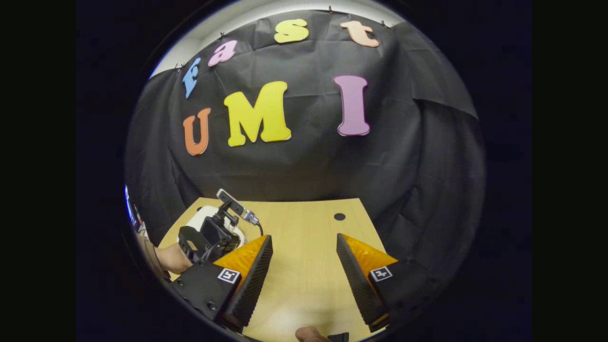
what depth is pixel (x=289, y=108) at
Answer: Depth: 59.9 centimeters.
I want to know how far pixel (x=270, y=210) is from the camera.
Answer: Pixel (x=270, y=210) sits about 78.1 centimeters away.
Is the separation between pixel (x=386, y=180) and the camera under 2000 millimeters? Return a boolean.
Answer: true
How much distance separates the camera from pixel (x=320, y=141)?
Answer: I'd estimate 66.1 centimeters.
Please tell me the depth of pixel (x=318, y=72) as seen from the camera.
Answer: 51.2 centimeters or so.
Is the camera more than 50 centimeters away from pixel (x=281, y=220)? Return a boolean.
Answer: true
